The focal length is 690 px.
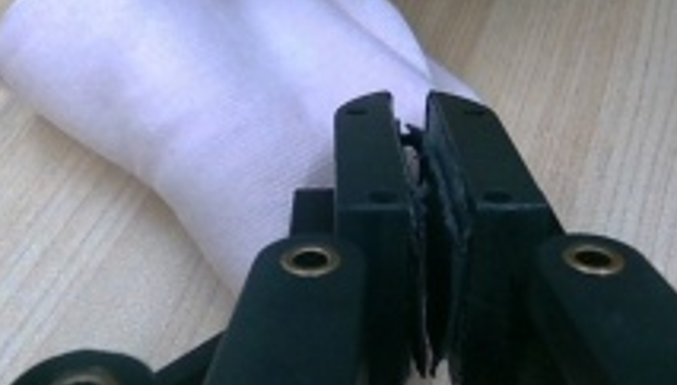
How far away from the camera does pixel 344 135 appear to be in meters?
0.089

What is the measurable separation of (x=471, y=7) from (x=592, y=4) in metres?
0.026

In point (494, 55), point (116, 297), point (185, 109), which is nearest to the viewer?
point (185, 109)

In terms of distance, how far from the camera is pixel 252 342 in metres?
0.060

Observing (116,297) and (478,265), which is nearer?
(478,265)

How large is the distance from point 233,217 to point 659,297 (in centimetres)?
5.6

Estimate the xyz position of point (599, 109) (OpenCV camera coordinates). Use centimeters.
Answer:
(5.2, -1.6, 13.5)

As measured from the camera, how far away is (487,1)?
150 mm

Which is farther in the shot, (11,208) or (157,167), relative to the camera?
(11,208)

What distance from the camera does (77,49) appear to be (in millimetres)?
107

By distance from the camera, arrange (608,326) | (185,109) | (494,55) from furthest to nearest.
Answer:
(494,55) → (185,109) → (608,326)

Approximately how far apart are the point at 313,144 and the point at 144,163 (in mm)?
26

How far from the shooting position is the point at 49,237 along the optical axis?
0.128 metres

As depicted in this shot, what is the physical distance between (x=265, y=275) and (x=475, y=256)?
23 millimetres

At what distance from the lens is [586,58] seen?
0.462 feet

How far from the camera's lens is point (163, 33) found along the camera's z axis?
10.7 centimetres

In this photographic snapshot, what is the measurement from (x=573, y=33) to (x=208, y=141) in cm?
8.6

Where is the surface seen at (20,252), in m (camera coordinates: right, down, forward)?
(-0.058, 0.011, 0.127)

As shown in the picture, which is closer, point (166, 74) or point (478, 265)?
point (478, 265)

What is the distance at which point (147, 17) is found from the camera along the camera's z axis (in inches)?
4.25

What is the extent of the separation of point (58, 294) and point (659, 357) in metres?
0.100

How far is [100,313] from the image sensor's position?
0.121m

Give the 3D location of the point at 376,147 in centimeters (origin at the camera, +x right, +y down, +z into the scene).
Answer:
(0.5, -0.6, 8.6)
